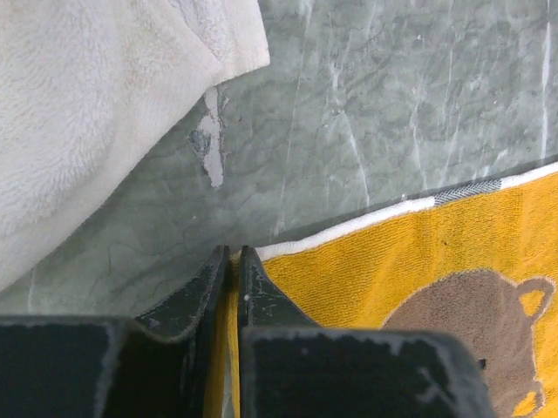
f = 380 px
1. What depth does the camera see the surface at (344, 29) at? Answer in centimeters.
Approximately 15.4cm
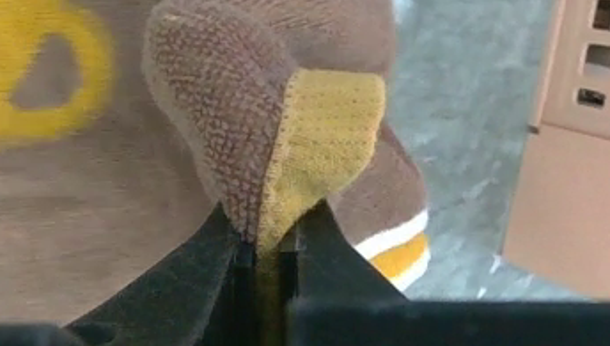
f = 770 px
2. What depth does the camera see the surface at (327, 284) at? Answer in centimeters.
Approximately 9.1cm
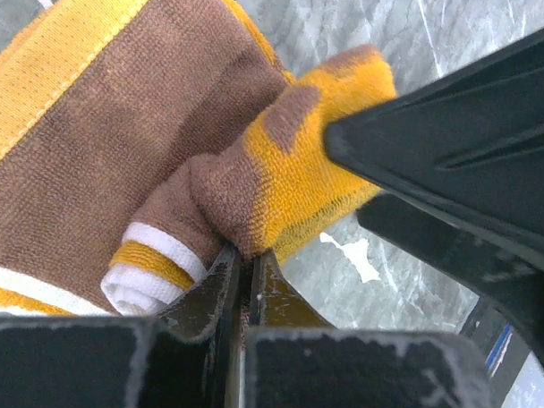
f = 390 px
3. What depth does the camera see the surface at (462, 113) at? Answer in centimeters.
Approximately 10.5cm
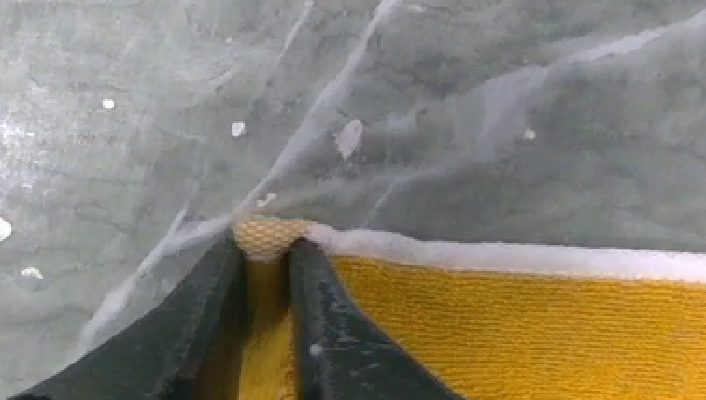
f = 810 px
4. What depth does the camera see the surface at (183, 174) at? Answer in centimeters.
Approximately 14.4cm
